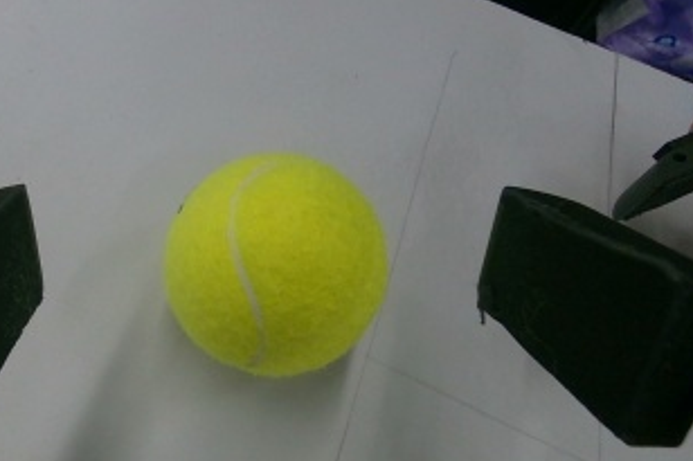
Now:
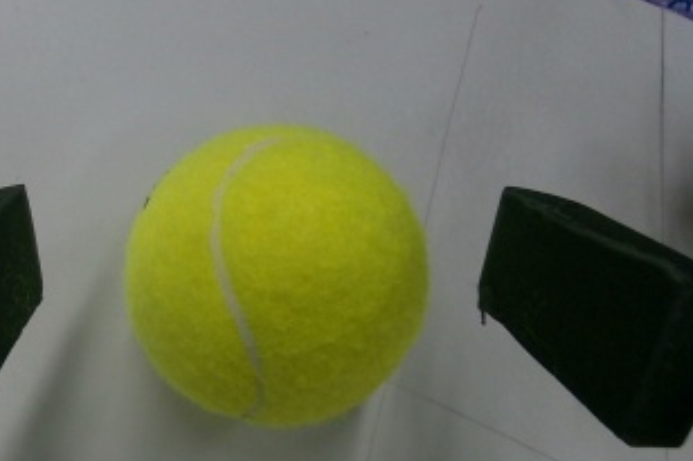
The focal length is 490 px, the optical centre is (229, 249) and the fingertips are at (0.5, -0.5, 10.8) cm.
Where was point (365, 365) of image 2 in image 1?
[336, 322]
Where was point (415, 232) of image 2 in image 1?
[374, 230]
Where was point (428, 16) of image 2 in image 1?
[410, 62]
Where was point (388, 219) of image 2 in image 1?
[353, 219]
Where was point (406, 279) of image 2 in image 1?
[366, 262]
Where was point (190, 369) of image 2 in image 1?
[212, 324]
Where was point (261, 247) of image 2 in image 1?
[263, 237]
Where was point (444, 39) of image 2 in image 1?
[423, 81]
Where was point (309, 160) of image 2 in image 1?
[297, 178]
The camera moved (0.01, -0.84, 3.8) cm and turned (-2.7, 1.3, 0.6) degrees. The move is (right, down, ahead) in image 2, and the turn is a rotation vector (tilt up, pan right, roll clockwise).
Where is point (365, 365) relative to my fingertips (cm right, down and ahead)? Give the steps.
In image 1: (336, 322)
Lens distortion: small
With the camera's turn undone = (336, 322) rotated by (2.7, -1.3, -0.6) degrees = (324, 297)
Parallax in y = 297 - 365 = -68 px
Pixels from centre = 297 - 249 = 48 px
Depth = (focal length * move down - pixels from centre * move ahead) / parallax = (490 * (-0.84) - 48 * 3.8) / (-68) = (-411.6 - 182.4) / (-68) = -594 / (-68) = 8.7 cm
Right of the camera = (x - centre x) * depth / focal length = (365 - 229) * 8.7 / 490 = 2.4 cm
Down from the camera = (y - centre y) * depth / focal length = (365 - 249) * 8.7 / 490 = 2.1 cm
From the fingertips = (right, down, depth) - fingertips = (2.4, 2.1, 8.7) - (0.5, -0.5, 10.8) = (1.9, 2.6, -2.1) cm
Between the fingers? no
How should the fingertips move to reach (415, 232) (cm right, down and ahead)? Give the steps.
In image 1: (374, 230)
Lens distortion: small
With the camera's turn undone = (374, 230) rotated by (2.7, -1.3, -0.6) degrees = (362, 206)
Parallax in x = 362 - 415 = -53 px
Pixels from centre = 362 - 229 = 133 px
Depth = (focal length * move right - pixels from centre * move ahead) / parallax = (490 * 0.01 - 133 * 3.8) / (-53) = (4.9 - 505.4) / (-53) = -500.5 / (-53) = 9.4 cm
Right of the camera = (x - centre x) * depth / focal length = (415 - 229) * 9.4 / 490 = 3.6 cm
Down from the camera = (y - centre y) * depth / focal length = (232 - 249) * 9.4 / 490 = -0.3 cm
From the fingertips = (right, down, depth) - fingertips = (3.6, -0.3, 9.4) - (0.5, -0.5, 10.8) = (3.1, 0.2, -1.4) cm
Between the fingers? maybe
